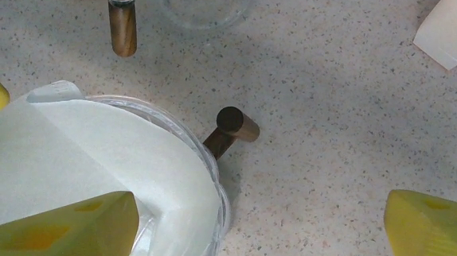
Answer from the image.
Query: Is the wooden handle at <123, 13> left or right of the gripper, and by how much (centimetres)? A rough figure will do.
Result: About 11 centimetres left.
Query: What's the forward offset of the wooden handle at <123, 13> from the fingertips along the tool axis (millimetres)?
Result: Estimated 185 millimetres.
